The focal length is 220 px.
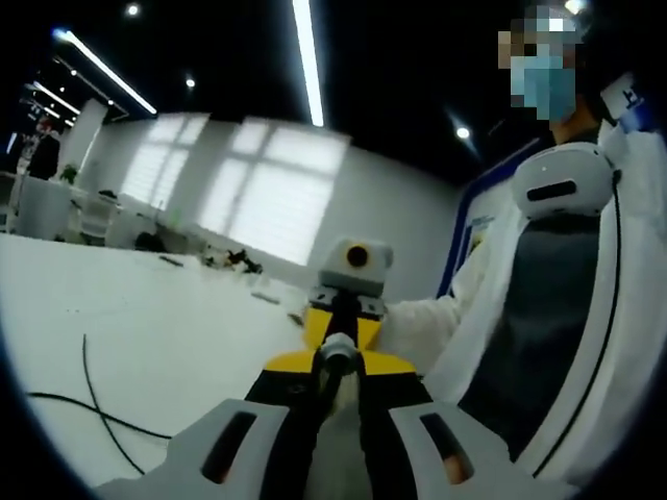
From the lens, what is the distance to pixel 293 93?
2.296 m

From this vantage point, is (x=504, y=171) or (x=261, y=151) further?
(x=261, y=151)

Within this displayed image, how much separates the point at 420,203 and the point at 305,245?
4.935 ft

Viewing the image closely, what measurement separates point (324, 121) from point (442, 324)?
2817 mm

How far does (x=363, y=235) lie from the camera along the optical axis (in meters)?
2.549

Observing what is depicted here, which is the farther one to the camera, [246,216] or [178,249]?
[246,216]

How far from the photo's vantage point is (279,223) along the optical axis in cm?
251.9

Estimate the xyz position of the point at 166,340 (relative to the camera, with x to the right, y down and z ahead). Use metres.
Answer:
(-0.440, 0.227, 0.409)

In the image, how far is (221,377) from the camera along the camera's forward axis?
39.6 centimetres

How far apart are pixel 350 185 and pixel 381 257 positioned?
245.0cm

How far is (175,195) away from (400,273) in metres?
3.241

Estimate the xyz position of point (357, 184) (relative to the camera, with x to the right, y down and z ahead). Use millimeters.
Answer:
(256, -812, 2573)

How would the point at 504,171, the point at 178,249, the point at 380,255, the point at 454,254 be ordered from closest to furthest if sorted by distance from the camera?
1. the point at 380,255
2. the point at 504,171
3. the point at 178,249
4. the point at 454,254

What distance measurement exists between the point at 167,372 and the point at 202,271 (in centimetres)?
109.4

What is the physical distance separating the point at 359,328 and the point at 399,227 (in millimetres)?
2539

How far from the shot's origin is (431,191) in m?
2.603

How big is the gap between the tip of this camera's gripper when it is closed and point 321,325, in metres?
0.048

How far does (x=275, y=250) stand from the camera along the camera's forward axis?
2507 mm

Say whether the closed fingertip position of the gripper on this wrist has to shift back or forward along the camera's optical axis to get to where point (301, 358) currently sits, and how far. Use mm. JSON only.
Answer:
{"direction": "back", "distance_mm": 19}

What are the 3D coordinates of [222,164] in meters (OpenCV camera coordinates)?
(-1.535, -1.184, 2.515)

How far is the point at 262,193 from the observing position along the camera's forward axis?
252.3cm

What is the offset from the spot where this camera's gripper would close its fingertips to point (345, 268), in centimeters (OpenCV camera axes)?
(0.6, -4.0, 13.5)

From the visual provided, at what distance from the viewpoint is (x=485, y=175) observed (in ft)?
6.628

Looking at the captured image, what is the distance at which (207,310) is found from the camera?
0.725m

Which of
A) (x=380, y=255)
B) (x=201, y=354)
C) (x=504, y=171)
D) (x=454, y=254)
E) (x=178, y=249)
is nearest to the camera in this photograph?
(x=380, y=255)

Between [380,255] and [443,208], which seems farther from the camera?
[443,208]

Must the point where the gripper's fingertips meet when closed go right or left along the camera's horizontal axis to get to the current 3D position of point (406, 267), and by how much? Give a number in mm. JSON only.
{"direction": "right", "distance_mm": 836}
